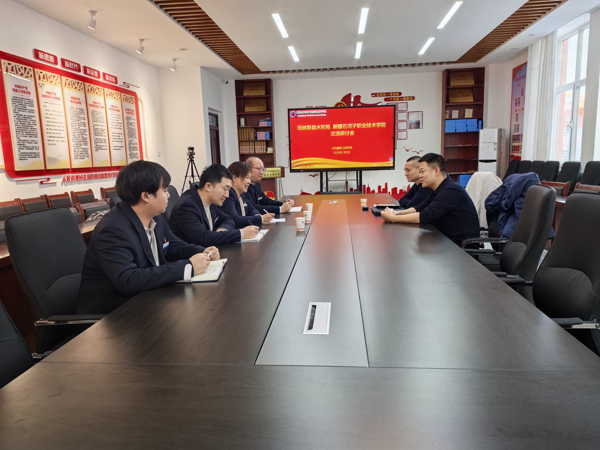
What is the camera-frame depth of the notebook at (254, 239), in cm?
280.8
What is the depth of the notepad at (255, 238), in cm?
280.8
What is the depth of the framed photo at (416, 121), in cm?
918.5
